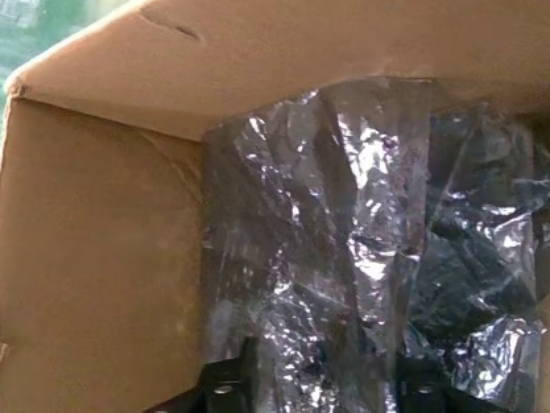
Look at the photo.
> Identify whichever of the spot at pixel 446,174 and the box walls at pixel 90,286 lies farther from the camera.
A) the spot at pixel 446,174
B) the box walls at pixel 90,286
B
> How far does the spot at pixel 508,83 lie from the point of view of this shot?
A) 78.4 centimeters
B) 17.1 centimeters
C) 36.6 centimeters
B
> How far is the box walls at pixel 90,286 located from the spot at pixel 541,186?
A) 19.8 centimeters
B) 12.4 centimeters
C) 7.8 centimeters
A
> Can you tell how far the spot at pixel 120,370 is from the camera?
A) 54.2 centimeters
B) 25.2 centimeters
B
